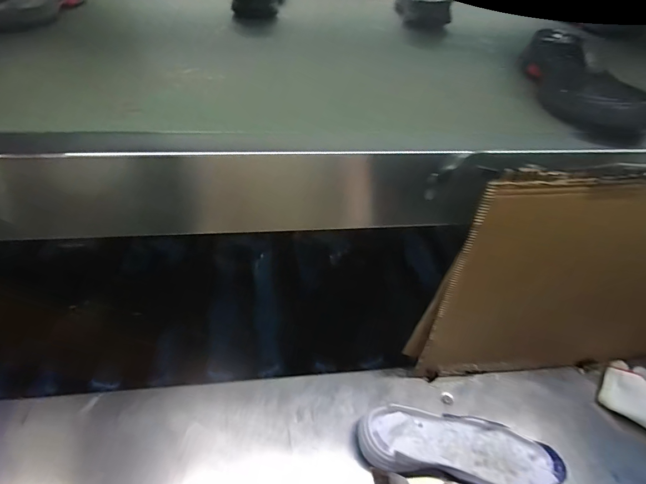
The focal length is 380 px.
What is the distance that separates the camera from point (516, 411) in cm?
64.4

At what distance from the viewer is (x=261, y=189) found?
0.82 metres

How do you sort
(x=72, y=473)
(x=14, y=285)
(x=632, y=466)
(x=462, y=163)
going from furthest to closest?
(x=14, y=285) > (x=632, y=466) > (x=72, y=473) > (x=462, y=163)

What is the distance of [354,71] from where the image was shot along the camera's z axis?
0.60 m

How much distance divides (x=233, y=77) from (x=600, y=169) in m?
0.45

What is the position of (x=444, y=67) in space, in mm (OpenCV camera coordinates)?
(192, -279, 627)

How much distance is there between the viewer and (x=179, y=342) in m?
0.72

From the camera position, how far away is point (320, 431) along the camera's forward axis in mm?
582

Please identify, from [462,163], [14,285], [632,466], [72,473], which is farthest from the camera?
[14,285]

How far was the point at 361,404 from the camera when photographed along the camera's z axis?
0.62 m

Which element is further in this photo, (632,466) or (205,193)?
(205,193)

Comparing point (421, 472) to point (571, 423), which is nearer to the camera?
point (421, 472)

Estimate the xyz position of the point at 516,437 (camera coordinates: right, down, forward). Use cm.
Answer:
(28.6, 29.1, 59.3)

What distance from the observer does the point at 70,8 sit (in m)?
0.63

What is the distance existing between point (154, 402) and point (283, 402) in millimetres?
199

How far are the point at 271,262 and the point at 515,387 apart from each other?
0.54 m

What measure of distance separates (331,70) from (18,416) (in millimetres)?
705

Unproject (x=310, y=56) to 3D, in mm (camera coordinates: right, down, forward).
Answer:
(-23, -304, 630)

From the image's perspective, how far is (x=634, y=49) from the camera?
0.76 metres

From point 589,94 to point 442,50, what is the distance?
0.26 m

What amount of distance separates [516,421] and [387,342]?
9.11 inches

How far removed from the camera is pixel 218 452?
0.55 meters

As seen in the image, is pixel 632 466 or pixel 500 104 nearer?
pixel 500 104
